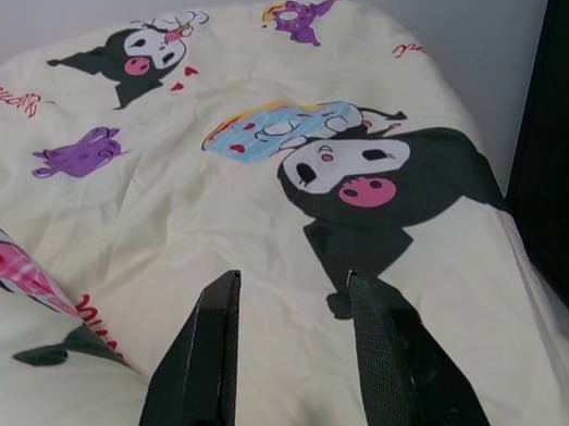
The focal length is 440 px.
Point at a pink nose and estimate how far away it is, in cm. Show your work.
Pixel: (366, 182)
Endpoints: (338, 192), (396, 192)
Apparent span = 396 - 338 = 58 px
True span ≈ 4.0 cm
Distance from the camera = focal length * true span / apparent span = 440 * 4.0 / 58 = 30.3 cm
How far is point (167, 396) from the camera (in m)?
0.07
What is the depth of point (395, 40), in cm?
56.9
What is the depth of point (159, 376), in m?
0.08
